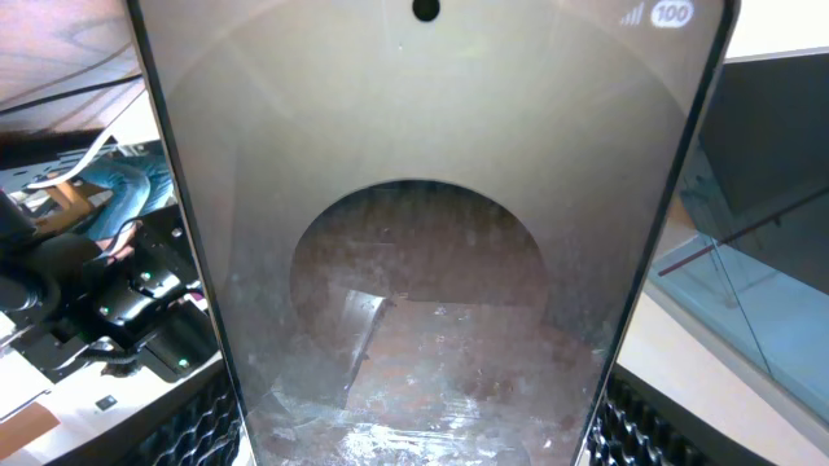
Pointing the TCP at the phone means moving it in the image up.
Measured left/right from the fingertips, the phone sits 0.3 centimeters to the right.
